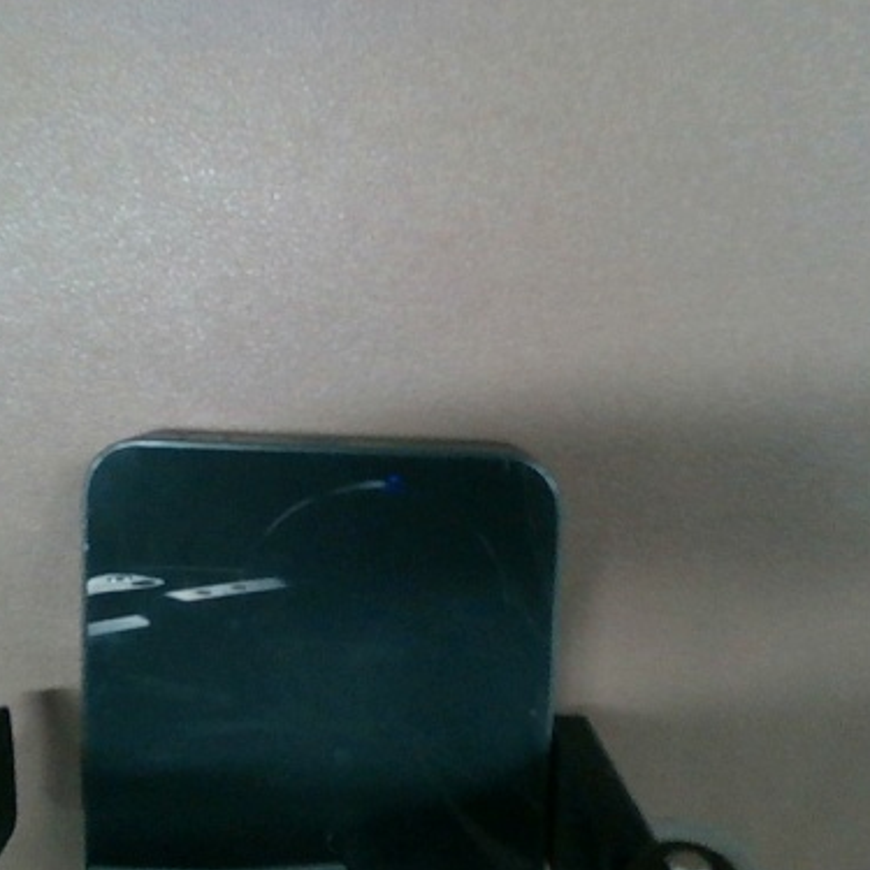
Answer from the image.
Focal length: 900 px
Say whether I should move up or down, in my camera's view, to point at the black phone seen at (x=316, y=662). -> Shift up, then it points at the black phone seen at (x=316, y=662).
